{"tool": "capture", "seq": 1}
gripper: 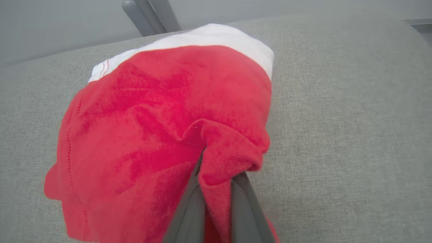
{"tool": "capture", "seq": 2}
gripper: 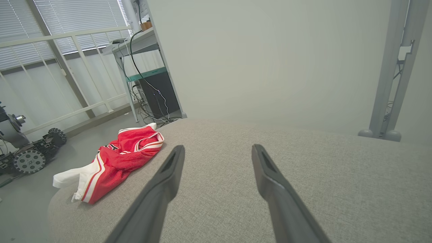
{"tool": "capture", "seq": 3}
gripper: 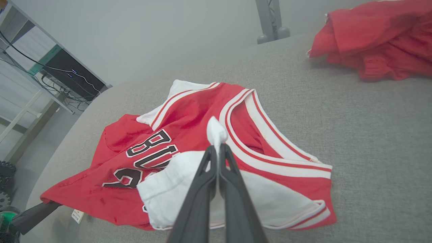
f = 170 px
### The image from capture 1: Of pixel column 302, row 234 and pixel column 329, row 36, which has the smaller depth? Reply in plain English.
Should be pixel column 302, row 234.

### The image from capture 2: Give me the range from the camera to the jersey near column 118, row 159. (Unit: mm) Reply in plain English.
About 345 millimetres from the camera.

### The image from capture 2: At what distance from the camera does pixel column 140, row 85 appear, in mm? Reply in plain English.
Around 1500 millimetres.

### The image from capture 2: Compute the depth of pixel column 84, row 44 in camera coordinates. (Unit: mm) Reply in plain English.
I'd estimate 1837 millimetres.

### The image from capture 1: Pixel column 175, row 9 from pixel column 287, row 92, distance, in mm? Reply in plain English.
Just about 415 millimetres.

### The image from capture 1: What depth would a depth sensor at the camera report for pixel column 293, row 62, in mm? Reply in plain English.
Somewhere near 163 millimetres.

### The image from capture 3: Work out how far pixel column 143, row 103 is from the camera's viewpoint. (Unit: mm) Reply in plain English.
I'd estimate 419 millimetres.

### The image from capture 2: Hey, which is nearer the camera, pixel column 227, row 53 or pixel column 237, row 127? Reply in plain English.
Closer: pixel column 237, row 127

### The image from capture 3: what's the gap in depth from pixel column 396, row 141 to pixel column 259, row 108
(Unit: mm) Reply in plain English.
Approximately 88 millimetres.

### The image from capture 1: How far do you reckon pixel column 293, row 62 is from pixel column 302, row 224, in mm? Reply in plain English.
Straight line: 146 millimetres.

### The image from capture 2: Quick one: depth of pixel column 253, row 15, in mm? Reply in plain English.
Its depth is about 576 millimetres.

